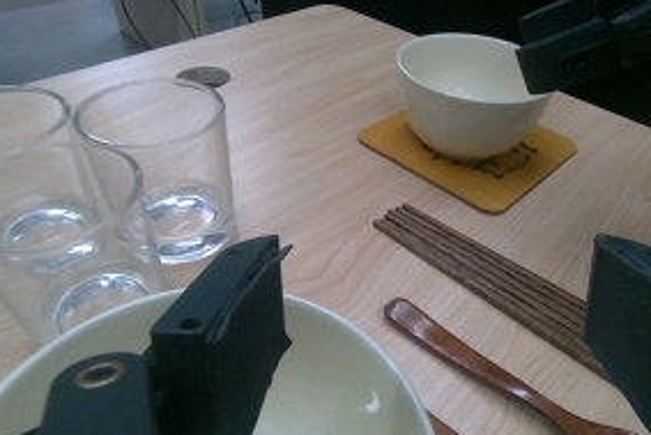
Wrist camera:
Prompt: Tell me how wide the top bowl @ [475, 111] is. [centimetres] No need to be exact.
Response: About 10 cm, judging by the image.

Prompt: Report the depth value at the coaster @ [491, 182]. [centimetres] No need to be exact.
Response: Roughly 37 cm.

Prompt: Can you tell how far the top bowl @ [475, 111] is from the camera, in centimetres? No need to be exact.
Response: Its depth is about 33 cm.

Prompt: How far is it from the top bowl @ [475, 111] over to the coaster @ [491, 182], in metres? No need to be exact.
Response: Looks like 0.06 m.

